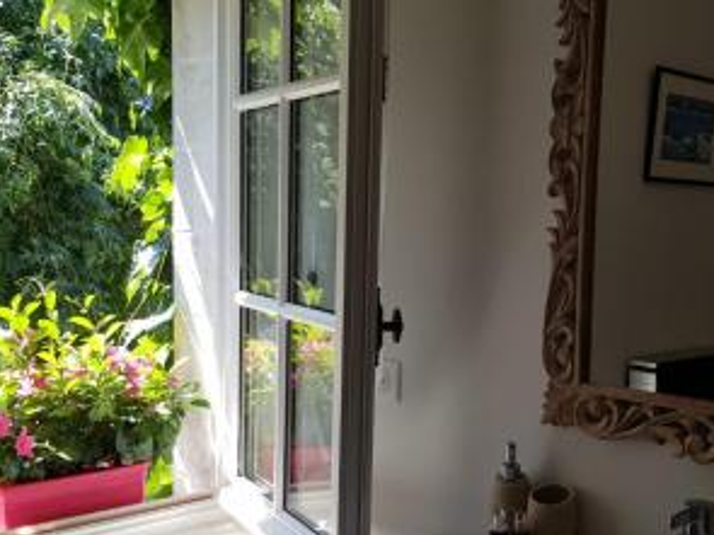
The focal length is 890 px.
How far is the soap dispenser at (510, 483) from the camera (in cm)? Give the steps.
Endpoints: (513, 441), (498, 516)
True span ~ 12.4 cm
Span in pixels = sqrt((513 - 498)**2 + (516 - 441)**2) = 76 px
Distance = focal length * true span / span in pixels = 890 * 12.4 / 76 = 145.2 cm
